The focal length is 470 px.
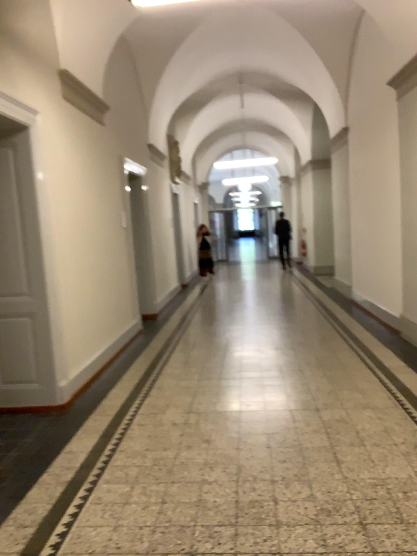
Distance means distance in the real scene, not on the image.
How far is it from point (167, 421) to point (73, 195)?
94.1 inches

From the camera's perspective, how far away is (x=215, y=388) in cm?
417

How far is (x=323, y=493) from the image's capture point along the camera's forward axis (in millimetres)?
2492

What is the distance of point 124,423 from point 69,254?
1.74m

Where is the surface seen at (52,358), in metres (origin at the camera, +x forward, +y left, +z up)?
(3.94, 1.33, -0.69)

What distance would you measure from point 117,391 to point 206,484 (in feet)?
5.97

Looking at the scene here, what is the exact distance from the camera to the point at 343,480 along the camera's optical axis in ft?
8.55

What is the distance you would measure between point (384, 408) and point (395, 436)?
0.46 m

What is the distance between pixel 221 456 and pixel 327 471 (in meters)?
0.66

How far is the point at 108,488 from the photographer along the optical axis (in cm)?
266

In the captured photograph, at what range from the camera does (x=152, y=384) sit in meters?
4.38

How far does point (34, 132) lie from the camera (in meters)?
3.74

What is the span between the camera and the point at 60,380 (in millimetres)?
4031

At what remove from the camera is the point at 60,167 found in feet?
14.2

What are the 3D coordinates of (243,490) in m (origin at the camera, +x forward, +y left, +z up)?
(2.55, -0.19, -1.17)

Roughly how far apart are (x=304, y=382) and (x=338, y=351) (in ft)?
3.18

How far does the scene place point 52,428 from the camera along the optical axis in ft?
11.7

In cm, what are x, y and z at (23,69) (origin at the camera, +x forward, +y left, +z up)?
(368, 146, 163)
